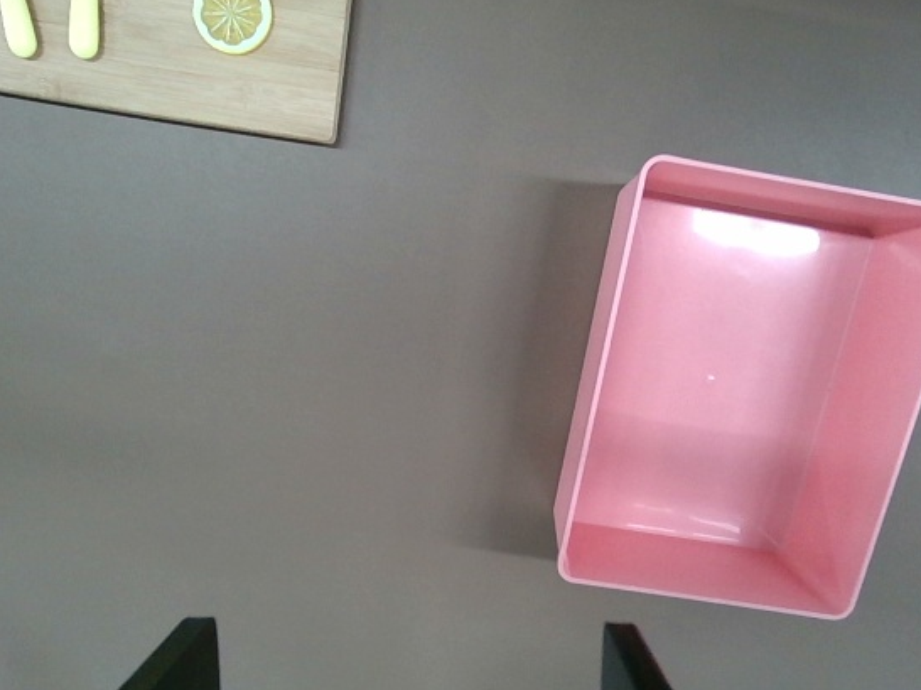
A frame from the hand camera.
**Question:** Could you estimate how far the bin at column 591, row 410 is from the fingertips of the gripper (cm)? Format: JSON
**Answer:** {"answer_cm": 34.9}

